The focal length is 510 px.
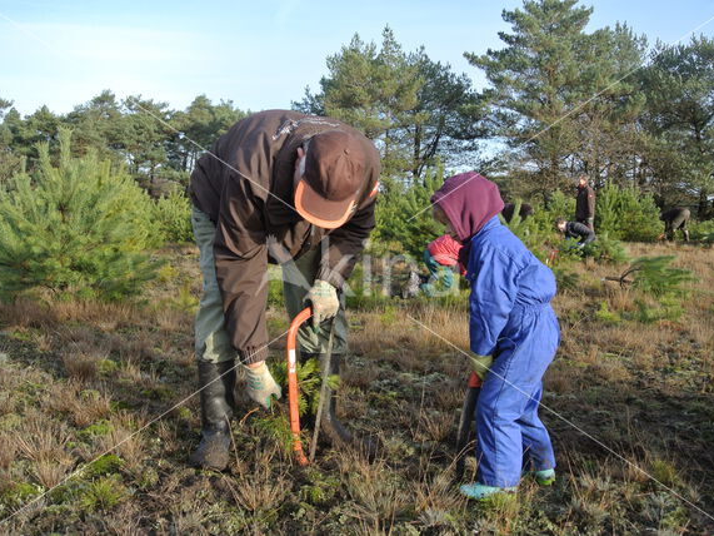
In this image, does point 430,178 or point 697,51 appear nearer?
point 430,178

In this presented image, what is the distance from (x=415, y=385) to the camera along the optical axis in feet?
13.1

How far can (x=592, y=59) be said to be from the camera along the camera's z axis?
76.1 ft

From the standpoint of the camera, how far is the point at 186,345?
4987mm

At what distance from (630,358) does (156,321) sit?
4.89 meters

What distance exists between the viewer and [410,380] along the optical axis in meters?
4.15

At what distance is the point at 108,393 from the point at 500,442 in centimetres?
264

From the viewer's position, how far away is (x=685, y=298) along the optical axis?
22.8 ft

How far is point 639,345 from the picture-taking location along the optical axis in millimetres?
5029

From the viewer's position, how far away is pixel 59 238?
616cm

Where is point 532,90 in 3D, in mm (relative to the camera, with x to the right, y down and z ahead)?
(7766, -7845, 22702)

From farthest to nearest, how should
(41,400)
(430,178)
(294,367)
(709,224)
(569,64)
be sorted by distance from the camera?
(569,64)
(709,224)
(430,178)
(41,400)
(294,367)

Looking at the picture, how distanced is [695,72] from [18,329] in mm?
30183

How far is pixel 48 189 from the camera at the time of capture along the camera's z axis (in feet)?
20.4

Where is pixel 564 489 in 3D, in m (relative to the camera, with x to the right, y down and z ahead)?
(1.04, 1.10, 2.56)

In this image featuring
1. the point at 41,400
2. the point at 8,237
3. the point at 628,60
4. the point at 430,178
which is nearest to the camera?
the point at 41,400

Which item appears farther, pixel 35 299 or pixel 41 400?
pixel 35 299

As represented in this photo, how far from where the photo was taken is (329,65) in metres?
26.7

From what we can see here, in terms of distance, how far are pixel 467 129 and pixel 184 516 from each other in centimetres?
2729

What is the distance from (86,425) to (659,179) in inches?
1098

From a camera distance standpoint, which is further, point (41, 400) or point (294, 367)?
point (41, 400)

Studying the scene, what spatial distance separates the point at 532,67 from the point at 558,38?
2133 millimetres

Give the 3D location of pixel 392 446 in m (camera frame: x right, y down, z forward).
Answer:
(0.20, 1.02, 2.94)
